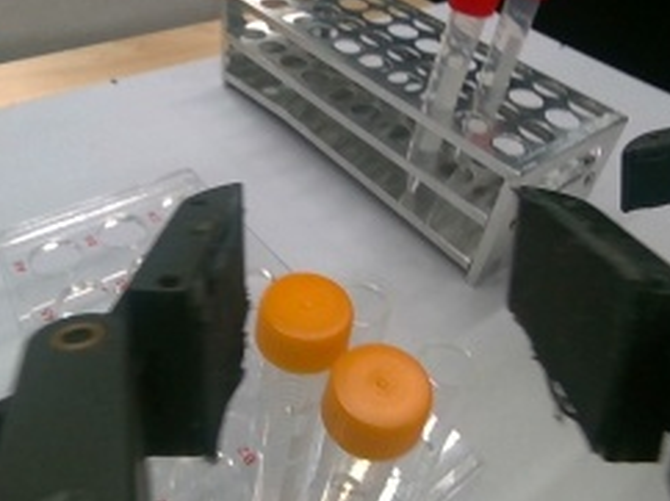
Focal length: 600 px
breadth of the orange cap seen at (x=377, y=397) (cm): 2.1
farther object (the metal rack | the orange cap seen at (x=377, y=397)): metal rack
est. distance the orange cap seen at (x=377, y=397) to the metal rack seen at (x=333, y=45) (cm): 26.9
